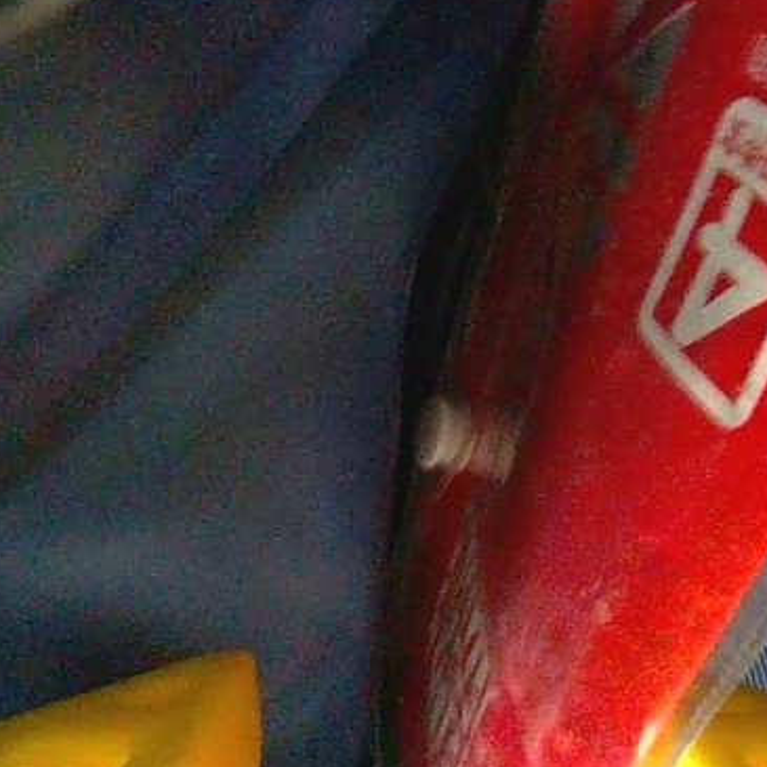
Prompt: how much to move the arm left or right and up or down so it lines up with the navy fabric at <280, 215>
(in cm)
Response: left: 1.8 cm; up: 5.1 cm

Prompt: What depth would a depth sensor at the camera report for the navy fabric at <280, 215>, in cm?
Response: 8.9 cm

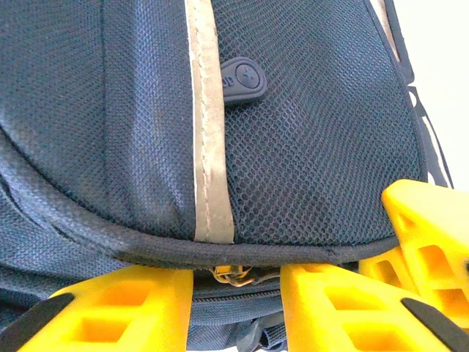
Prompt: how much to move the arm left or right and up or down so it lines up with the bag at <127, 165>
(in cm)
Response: left: 2.6 cm; up: 4.1 cm

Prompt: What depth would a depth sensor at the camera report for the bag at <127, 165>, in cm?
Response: 6.8 cm

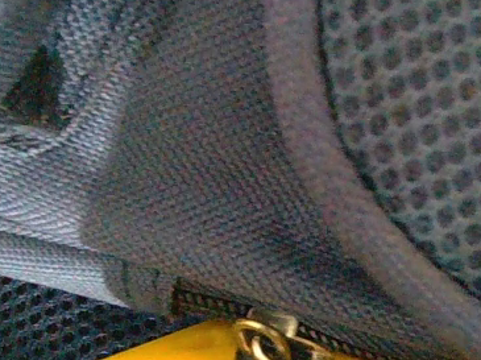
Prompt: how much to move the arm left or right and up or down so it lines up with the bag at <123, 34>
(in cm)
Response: left: 1.9 cm; up: 5.8 cm

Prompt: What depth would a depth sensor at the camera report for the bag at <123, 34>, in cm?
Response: 6.1 cm

